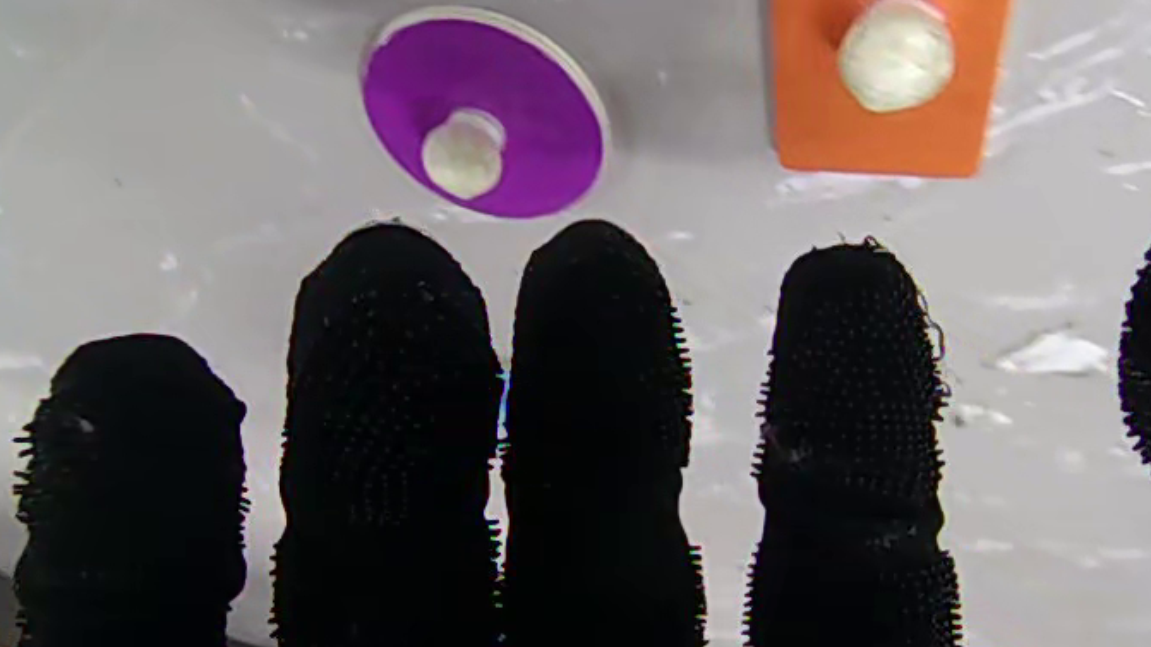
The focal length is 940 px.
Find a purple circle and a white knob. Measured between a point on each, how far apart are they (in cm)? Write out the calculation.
Purple circle: pixel (450, 62), depth ≈ 15.0 cm
White knob: pixel (899, 54), depth ≈ 11.7 cm
Gap across the image ≈ 6.2 cm
Depth gap = 15.0 - 11.7 = 3.3 cm
Straight-line distance = sqrt(gap across the image^2 + depth gap^2) = sqrt(6.2^2 + 3.3^2) = 7.0 cm
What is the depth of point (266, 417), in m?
0.293
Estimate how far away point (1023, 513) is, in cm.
22.0
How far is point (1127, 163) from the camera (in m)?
0.136
